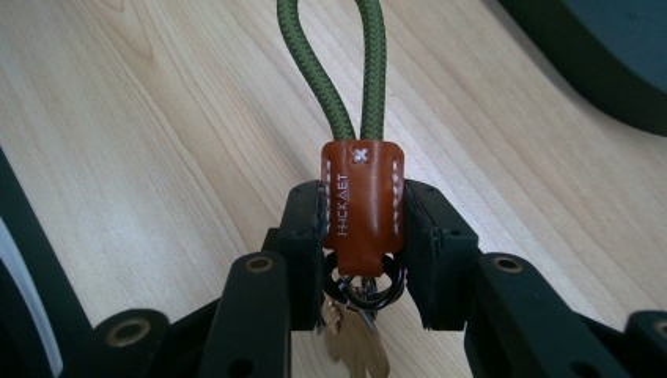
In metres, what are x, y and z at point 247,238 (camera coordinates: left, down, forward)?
(0.044, 0.026, 0.177)

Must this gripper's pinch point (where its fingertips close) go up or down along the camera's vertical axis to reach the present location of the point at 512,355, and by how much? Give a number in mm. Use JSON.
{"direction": "down", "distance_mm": 20}

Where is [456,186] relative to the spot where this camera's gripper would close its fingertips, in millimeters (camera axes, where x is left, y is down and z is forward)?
(-55, -8, 63)

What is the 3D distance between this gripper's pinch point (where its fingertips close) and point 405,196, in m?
0.020

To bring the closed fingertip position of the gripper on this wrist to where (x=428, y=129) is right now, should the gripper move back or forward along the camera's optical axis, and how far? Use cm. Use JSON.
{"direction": "forward", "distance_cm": 6.9}

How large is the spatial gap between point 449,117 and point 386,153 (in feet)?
0.342

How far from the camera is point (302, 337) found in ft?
0.546

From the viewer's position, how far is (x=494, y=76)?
0.184 m

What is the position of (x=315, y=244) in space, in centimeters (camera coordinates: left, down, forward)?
(0.4, 1.2, 7.5)

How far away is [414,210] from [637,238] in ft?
0.494

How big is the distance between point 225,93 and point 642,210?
0.735 feet

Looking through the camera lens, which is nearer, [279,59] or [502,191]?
[502,191]

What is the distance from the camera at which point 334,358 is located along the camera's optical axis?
0.163 meters

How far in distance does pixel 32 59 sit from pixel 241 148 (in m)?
0.143

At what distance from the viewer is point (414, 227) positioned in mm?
86

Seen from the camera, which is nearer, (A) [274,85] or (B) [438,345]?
(B) [438,345]

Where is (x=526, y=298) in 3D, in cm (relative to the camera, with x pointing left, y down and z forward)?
(-3.4, 1.9, 5.9)

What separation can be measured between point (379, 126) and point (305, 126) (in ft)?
0.310

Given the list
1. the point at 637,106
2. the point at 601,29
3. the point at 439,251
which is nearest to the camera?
the point at 439,251

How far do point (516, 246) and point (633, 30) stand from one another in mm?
134

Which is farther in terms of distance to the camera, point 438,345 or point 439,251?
point 438,345

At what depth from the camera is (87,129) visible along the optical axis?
19.3cm

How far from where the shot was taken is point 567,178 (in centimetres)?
17.2

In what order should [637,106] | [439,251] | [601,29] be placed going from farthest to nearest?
[601,29] > [637,106] > [439,251]

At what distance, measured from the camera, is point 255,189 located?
0.181m

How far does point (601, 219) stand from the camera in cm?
16.8

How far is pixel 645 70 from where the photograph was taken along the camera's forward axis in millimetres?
178
